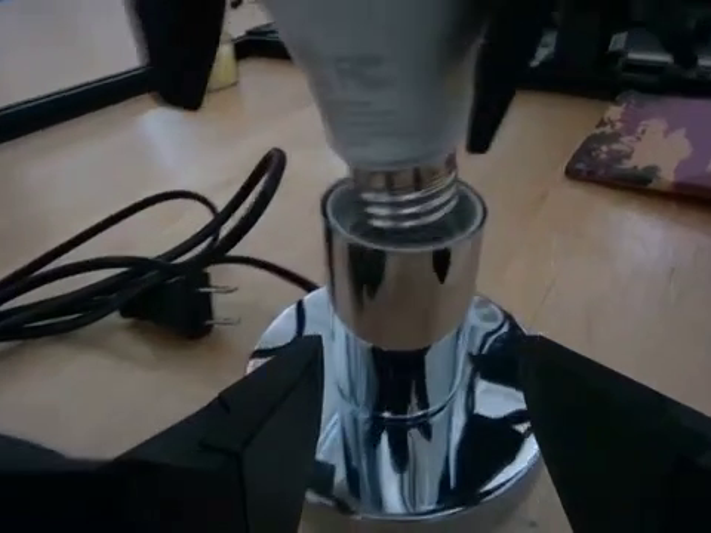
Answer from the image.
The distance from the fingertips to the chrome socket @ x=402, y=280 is 1.8 centimetres.
